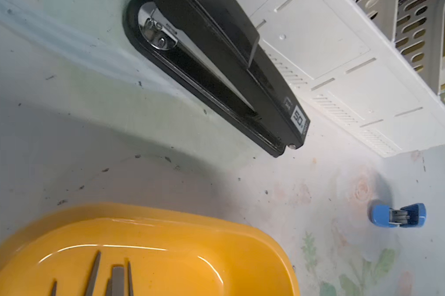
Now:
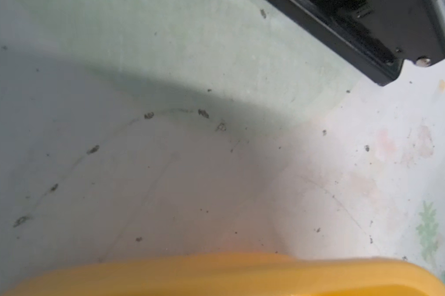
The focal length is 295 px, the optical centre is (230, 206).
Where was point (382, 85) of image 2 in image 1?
[274, 157]
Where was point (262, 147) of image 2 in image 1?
[200, 182]
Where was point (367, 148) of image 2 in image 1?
[266, 192]
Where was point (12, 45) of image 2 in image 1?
[73, 114]
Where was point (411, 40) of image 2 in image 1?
[283, 134]
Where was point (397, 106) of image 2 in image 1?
[285, 170]
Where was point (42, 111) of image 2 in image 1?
[82, 147]
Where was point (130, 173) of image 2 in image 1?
[123, 186]
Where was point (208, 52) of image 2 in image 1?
[173, 127]
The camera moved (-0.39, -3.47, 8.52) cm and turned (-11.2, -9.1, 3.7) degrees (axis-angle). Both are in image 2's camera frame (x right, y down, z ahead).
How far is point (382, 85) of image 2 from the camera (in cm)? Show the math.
Same point in image 1: (274, 157)
Lens distortion: small, but non-square pixels can throw off triangulation
Depth by eye ~ 15.4 cm
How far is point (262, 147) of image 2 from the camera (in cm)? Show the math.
Same point in image 1: (200, 182)
Lens distortion: small
With the camera's turn undone = (200, 182) rotated by (11.2, 9.1, -3.7) degrees = (243, 123)
Parallax in y = 123 - 147 = -24 px
Pixels from centre = 123 - 206 = -83 px
Depth = (focal length * move down - pixels from centre * move ahead) / parallax = (295 * (-3.47) - (-83) * 8.52) / (-24) = (-1023.65 - (-707.16)) / (-24) = -316.49 / (-24) = 13.2 cm
